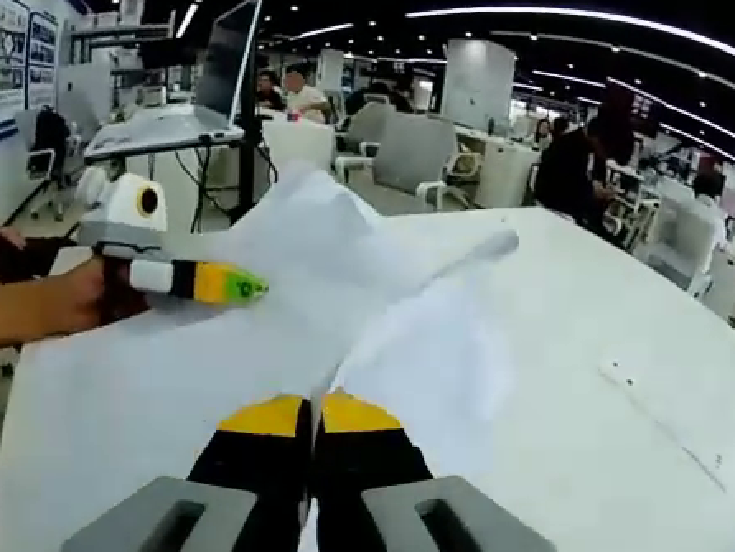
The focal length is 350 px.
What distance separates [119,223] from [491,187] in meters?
3.665

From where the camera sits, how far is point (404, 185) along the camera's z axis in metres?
2.038

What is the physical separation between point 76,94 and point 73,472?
170.92 inches

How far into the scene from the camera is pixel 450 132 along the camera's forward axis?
1862 mm

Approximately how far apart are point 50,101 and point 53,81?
26.5cm

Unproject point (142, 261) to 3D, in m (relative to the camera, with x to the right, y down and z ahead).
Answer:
(-0.193, -0.009, 0.254)

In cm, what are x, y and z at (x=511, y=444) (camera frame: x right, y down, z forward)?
(12.5, 14.1, 24.8)

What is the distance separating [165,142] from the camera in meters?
0.434

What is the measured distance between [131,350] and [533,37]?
6.363 m

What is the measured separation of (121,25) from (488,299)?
485.2 cm

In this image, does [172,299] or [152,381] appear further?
[172,299]

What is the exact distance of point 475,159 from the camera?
3.198 meters

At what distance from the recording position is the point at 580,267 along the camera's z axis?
60.8 cm

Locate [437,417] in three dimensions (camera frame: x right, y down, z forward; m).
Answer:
(0.061, 0.116, 0.266)

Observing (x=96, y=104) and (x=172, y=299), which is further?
(x=96, y=104)

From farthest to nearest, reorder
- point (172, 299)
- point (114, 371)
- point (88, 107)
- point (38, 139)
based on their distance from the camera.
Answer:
1. point (88, 107)
2. point (38, 139)
3. point (172, 299)
4. point (114, 371)

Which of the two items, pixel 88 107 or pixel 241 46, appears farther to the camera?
pixel 88 107

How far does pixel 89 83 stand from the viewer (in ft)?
8.272

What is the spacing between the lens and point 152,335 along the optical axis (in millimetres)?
277

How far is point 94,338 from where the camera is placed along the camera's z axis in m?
0.249

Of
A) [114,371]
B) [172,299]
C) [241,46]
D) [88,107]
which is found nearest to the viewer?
[114,371]

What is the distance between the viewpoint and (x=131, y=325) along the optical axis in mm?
278

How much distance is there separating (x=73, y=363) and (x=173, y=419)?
0.378ft
